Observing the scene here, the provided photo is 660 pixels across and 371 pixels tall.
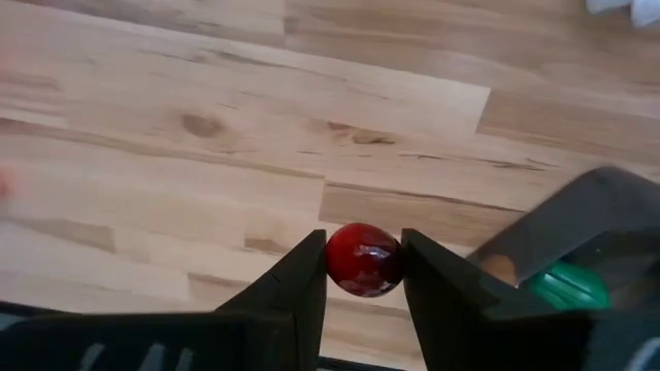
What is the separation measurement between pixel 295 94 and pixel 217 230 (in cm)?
14.5

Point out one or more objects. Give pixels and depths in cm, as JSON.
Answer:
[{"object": "small dark red fruit", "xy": [363, 259], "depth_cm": 9.0}]

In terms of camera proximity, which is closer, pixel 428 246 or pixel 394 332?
pixel 428 246

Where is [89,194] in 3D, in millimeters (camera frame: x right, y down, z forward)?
(-218, 7, 293)

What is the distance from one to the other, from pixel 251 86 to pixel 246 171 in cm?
6.9

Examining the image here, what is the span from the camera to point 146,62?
235 millimetres

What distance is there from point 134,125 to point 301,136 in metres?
0.131

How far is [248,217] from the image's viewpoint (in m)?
0.293

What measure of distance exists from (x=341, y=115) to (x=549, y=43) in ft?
0.466

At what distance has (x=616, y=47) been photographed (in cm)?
21.2

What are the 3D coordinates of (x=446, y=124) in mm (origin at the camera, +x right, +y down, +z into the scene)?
(79, -45, 242)

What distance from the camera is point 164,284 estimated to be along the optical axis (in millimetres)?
340

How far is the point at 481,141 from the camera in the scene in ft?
0.808

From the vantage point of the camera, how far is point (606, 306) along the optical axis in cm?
25.5

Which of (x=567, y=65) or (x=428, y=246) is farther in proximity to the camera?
(x=567, y=65)

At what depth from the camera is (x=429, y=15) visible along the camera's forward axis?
0.689 feet

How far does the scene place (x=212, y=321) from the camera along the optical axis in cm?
3.5

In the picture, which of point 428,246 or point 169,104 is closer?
point 428,246
